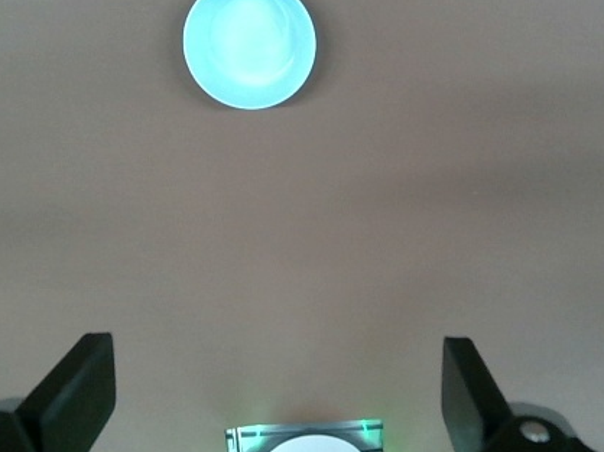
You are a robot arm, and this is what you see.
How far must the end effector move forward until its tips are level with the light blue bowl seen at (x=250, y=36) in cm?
~39.8 centimetres
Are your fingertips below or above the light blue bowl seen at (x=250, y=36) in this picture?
Below
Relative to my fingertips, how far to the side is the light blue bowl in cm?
Left by 5.3 centimetres
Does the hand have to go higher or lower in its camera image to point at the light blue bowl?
Up
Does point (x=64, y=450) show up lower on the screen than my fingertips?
Yes
